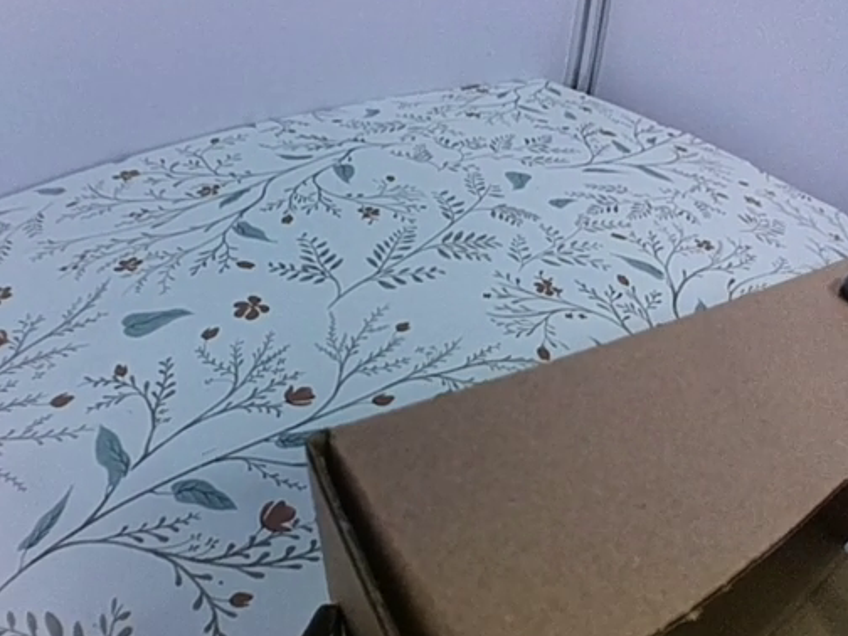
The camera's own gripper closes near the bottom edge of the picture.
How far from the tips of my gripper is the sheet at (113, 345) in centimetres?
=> 18.8 cm
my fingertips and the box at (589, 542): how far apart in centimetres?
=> 4.8 cm
